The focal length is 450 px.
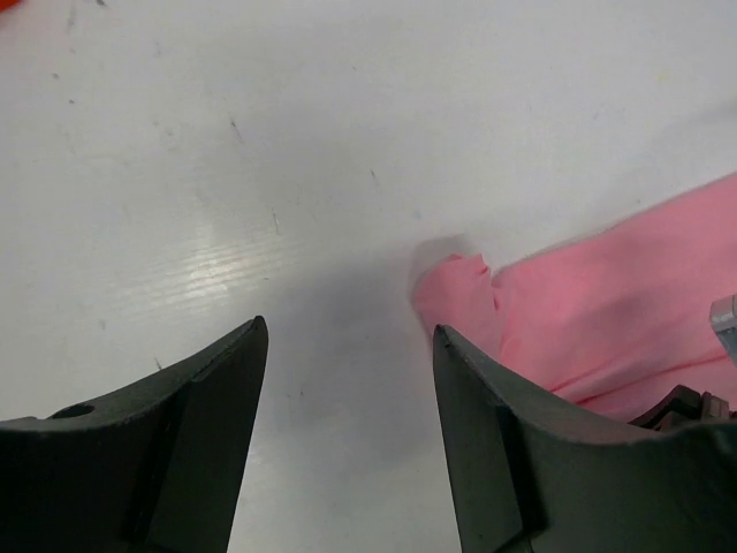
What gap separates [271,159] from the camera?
262 millimetres

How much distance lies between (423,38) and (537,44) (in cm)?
7.9

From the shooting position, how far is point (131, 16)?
9.73 inches

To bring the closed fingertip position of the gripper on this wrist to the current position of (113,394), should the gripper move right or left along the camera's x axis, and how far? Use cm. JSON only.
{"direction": "left", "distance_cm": 4.4}

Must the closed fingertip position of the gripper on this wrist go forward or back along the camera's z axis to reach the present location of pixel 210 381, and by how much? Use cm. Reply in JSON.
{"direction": "back", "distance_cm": 5.0}

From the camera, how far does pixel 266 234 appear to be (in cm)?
26.2

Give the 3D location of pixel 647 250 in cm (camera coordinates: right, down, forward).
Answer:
(19.5, -2.0, 31.0)

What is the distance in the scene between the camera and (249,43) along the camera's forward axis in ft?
0.85

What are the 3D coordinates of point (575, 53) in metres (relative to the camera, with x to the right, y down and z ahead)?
(0.140, -0.152, 0.301)

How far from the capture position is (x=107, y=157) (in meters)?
0.24

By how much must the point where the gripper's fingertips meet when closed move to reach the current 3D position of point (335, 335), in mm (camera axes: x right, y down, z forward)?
(-13, 16, 121)

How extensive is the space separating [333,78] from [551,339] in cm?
21.5

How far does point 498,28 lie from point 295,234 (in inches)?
7.41

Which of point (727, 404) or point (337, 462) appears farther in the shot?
point (337, 462)

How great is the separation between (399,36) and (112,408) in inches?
10.70

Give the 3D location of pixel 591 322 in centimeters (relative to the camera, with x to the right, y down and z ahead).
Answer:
(15.1, 2.9, 30.1)

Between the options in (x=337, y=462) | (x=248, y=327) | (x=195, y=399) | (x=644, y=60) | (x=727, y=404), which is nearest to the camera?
(x=195, y=399)

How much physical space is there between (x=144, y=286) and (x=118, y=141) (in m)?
0.08

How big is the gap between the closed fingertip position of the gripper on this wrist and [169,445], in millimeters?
76

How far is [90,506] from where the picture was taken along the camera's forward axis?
0.198 ft

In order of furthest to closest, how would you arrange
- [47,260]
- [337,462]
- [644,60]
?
[644,60] > [337,462] > [47,260]

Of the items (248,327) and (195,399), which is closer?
(195,399)

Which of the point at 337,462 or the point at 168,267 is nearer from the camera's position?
the point at 168,267

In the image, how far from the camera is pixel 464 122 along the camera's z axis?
0.28m

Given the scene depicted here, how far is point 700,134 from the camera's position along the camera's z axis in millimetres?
320

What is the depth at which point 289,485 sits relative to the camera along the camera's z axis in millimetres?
267

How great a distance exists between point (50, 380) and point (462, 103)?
0.29 m
